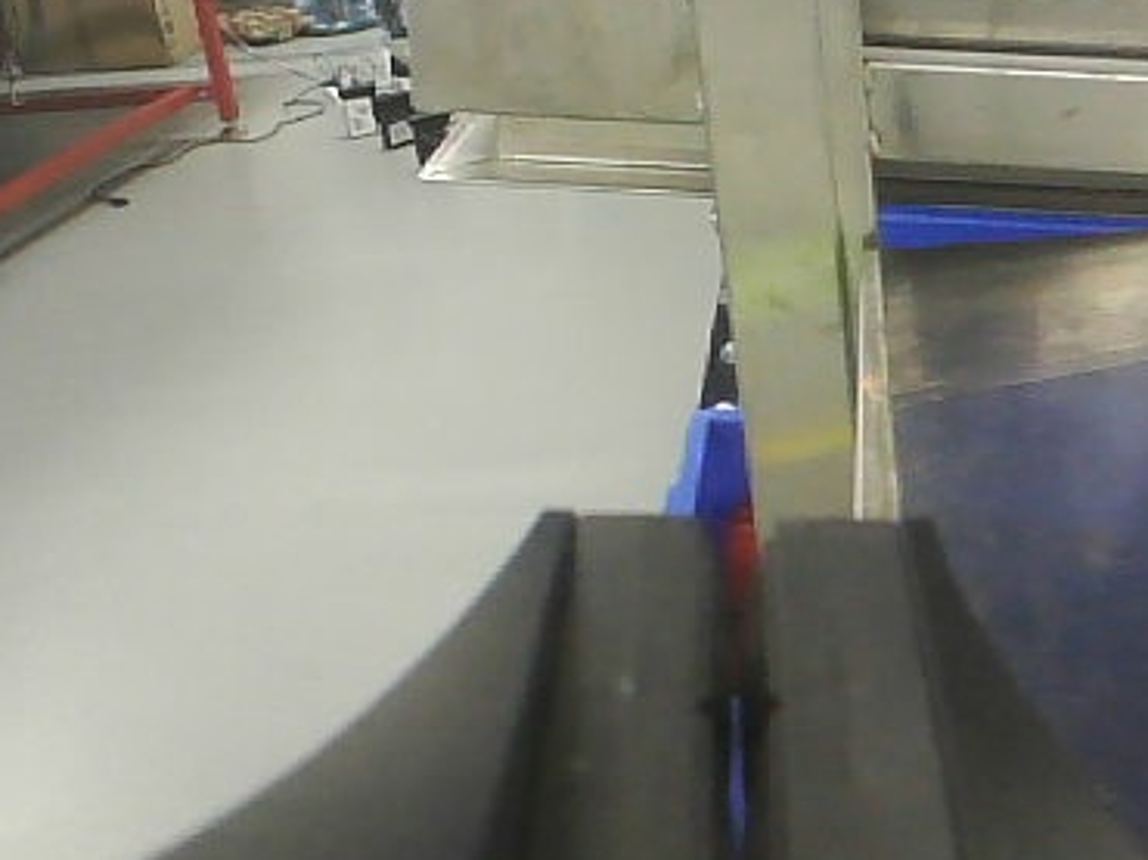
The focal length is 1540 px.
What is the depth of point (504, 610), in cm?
10.4
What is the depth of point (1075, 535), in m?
0.399
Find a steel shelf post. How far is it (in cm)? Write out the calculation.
Location: (774, 51)
Endpoints: (703, 61), (860, 41)
Apparent size = sqrt((860 - 703)**2 + (61 - 41)**2) = 158 px
Real size ~ 6.1 cm
Depth = focal length * real size / apparent size = 1540 * 6.1 / 158 = 59.5 cm
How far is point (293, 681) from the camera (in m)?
1.620
